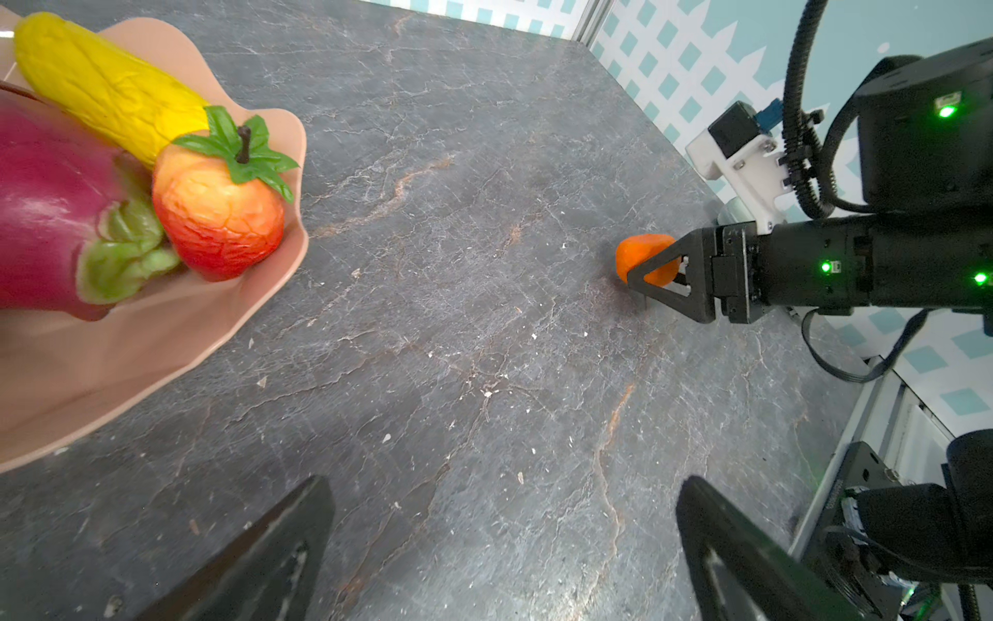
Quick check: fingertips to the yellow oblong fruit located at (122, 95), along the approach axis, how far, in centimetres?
Something like 13.5 centimetres.

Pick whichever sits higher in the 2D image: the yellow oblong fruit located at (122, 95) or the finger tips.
The yellow oblong fruit located at (122, 95) is higher in the 2D image.

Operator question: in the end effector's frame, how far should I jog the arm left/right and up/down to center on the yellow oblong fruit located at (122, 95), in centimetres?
Go 18.5 centimetres to the left and 9.5 centimetres up.

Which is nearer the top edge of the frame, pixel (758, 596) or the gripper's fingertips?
The gripper's fingertips are closer to the top edge than pixel (758, 596).

